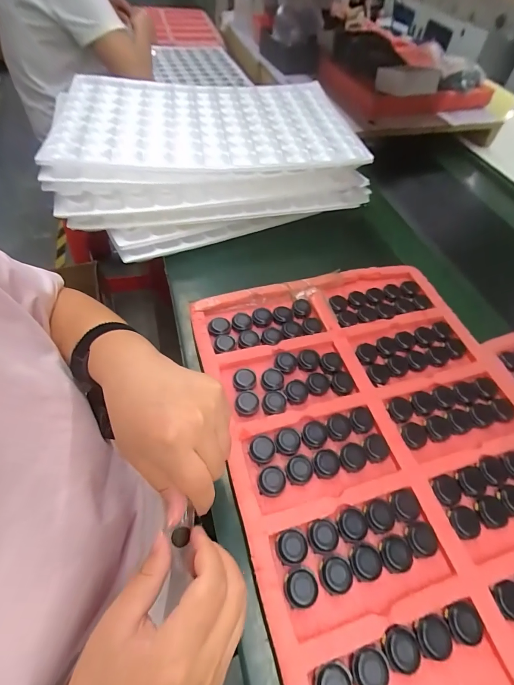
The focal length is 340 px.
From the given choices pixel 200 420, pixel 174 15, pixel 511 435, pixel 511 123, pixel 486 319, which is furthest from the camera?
pixel 174 15

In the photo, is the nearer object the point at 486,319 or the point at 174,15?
the point at 486,319

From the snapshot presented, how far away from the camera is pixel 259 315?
0.48m

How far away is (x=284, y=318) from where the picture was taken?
48.2cm

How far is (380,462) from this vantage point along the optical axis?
37.5 centimetres

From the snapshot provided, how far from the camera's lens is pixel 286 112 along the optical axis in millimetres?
677

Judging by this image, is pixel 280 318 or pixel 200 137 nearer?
pixel 280 318

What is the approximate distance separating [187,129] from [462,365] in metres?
0.60

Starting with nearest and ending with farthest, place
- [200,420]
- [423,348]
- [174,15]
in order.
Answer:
[200,420] → [423,348] → [174,15]

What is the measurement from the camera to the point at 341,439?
1.277 feet

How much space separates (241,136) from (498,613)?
72.3 centimetres

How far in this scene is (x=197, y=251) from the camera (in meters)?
0.59

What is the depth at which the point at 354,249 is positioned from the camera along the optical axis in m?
0.69

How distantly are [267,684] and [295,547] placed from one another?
101 mm

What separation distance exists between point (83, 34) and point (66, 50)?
2.93 inches

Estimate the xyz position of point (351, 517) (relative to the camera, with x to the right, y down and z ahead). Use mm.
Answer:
(94, 175, 335)

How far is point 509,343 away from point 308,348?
29.7cm

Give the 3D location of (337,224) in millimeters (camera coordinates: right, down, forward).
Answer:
(165, -242, 690)

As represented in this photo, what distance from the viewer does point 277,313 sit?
1.604 ft

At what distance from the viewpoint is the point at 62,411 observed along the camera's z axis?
264 millimetres

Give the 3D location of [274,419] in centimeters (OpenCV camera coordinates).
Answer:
(2.1, 8.9, 39.1)

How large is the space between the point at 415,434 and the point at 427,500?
7.3 cm

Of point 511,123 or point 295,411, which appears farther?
point 511,123
